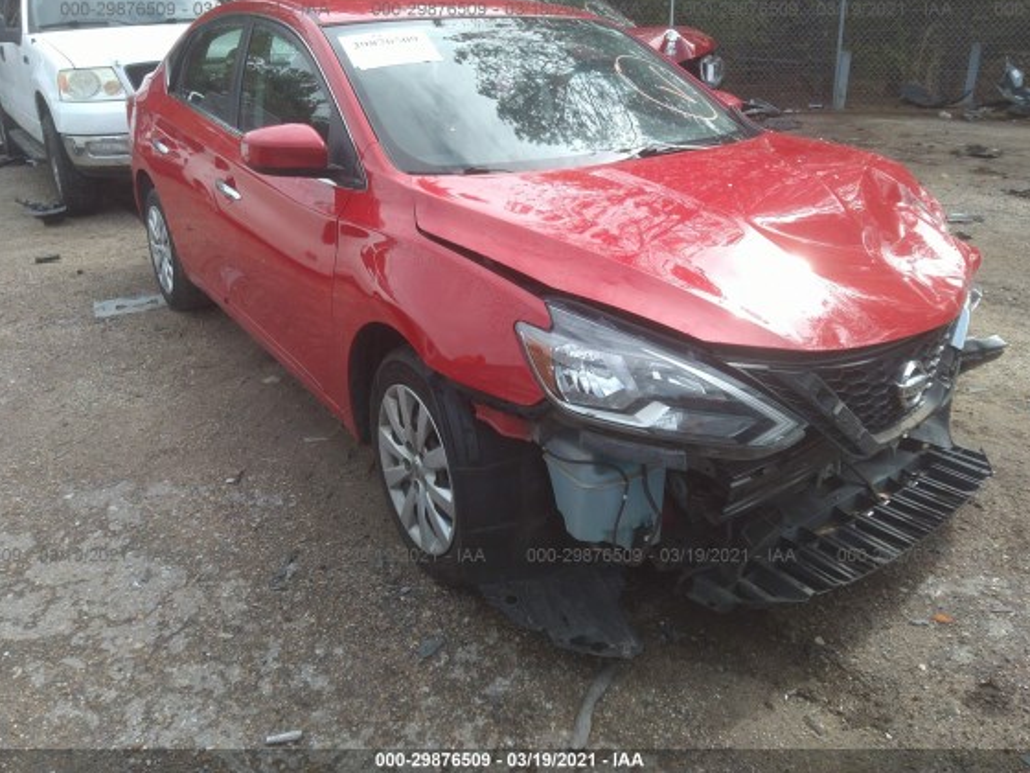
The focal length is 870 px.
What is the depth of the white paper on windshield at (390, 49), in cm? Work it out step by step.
Edges: (345, 54), (434, 43)
True size ≈ 32.6 cm
Size in the image = sqrt((434 - 345)^2 + (54 - 43)^2) = 90 px
Distance = focal length * true size / size in the image = 870 * 32.6 / 90 = 315.1 cm
